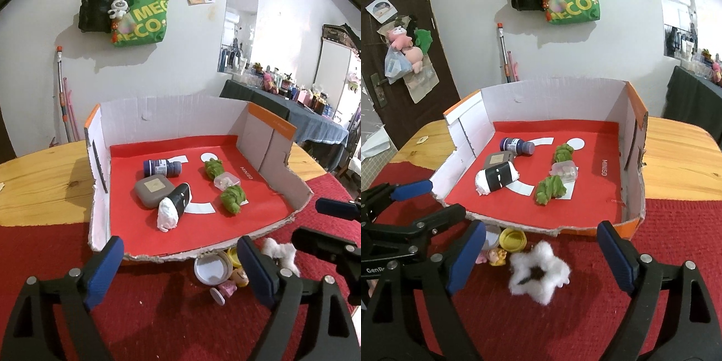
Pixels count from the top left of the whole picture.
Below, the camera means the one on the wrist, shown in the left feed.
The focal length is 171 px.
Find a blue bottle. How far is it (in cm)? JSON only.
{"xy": [161, 168], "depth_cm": 24.7}
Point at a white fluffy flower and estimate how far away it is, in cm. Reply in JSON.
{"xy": [281, 251], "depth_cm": 16.7}
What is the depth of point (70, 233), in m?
0.183
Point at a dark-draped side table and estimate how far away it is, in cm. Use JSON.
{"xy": [291, 108], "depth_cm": 71.8}
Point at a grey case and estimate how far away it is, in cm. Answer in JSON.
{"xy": [153, 190], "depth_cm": 21.7}
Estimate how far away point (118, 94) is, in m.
1.000
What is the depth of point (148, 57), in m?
0.867
